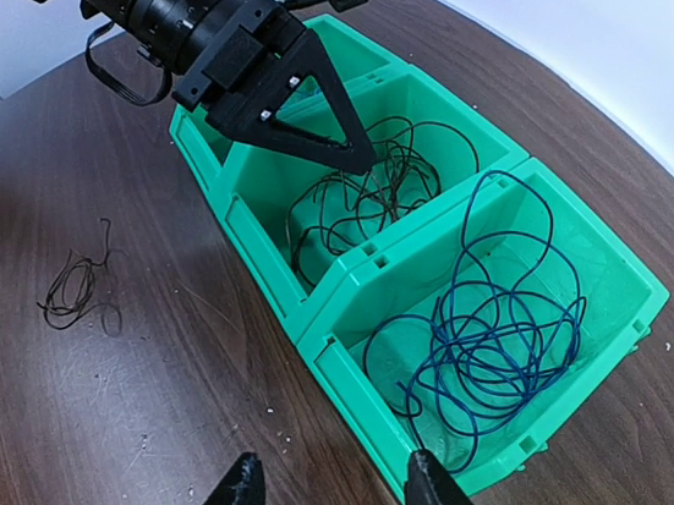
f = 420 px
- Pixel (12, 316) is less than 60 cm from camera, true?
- Yep.
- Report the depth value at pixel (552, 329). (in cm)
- 25.4 cm.
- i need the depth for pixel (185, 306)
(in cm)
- 28.8 cm.
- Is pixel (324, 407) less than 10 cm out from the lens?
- Nope.
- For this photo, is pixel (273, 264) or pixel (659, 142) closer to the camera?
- Pixel (273, 264).
